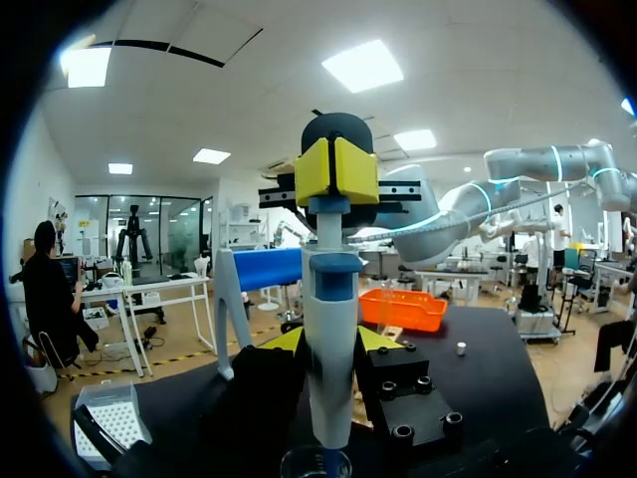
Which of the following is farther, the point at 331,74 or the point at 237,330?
the point at 331,74

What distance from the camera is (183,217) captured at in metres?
4.699

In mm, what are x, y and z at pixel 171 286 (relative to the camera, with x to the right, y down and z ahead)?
(-1218, 286, 1289)

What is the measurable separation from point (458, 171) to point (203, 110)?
480.1cm

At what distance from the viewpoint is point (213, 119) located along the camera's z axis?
6.765 ft

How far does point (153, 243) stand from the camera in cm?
401.3

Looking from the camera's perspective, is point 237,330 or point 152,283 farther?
point 152,283

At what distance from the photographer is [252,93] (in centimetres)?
172.3

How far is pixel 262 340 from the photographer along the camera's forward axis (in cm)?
203.6

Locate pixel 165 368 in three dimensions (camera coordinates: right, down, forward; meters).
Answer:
(-1.401, 1.026, 1.182)

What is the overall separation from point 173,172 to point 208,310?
12.462 ft

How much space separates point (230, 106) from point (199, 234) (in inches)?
166.68

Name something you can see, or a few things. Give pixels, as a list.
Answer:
- pipette [330, 329]

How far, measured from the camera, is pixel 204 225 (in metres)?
5.136

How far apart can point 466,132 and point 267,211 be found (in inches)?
187.59

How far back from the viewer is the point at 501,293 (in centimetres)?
307.9

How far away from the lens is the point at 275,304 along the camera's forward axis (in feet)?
10.670

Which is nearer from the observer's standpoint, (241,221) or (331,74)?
(331,74)
